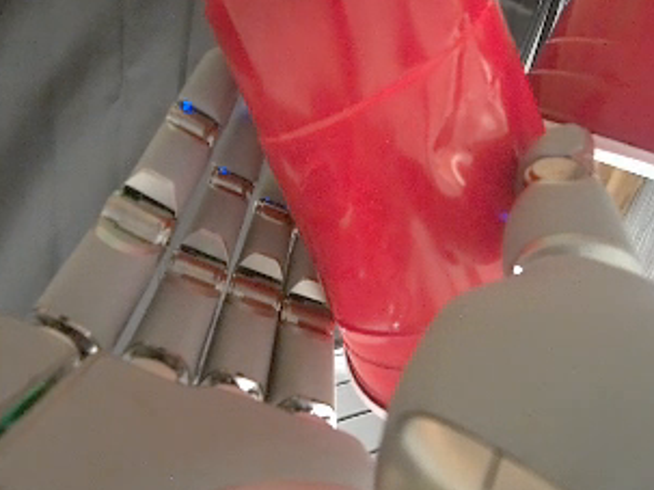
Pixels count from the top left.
Can you tell how far the surface at (65, 409) is from the camera? -> Roughly 6.2 cm.
Distance of the surface at (285, 100) relative to the surface at (14, 55)? -> Estimated: 63.9 cm.
For this image, determine the depth of the surface at (644, 150). -> I'd say 16.2 cm.
